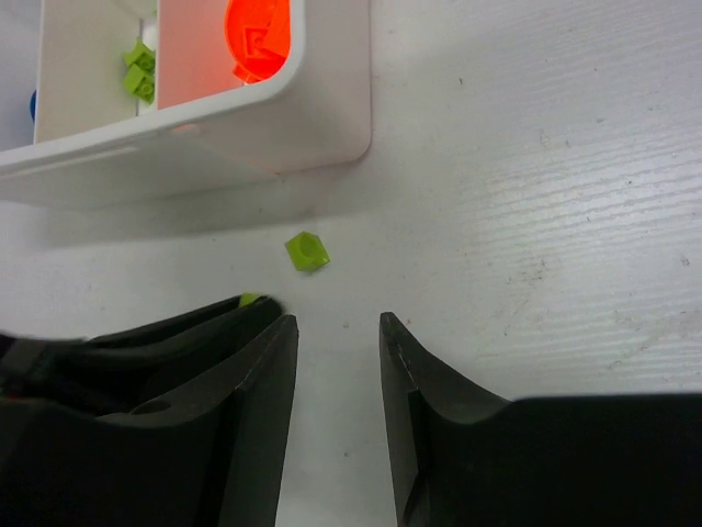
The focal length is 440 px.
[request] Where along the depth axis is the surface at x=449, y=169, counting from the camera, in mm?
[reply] 206 mm
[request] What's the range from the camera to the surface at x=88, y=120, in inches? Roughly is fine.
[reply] 10 in
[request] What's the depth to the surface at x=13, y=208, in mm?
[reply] 347 mm
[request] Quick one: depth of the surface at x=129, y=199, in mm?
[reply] 283 mm
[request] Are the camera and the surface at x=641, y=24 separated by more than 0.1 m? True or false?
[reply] true
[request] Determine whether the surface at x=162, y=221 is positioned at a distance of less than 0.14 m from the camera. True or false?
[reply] false
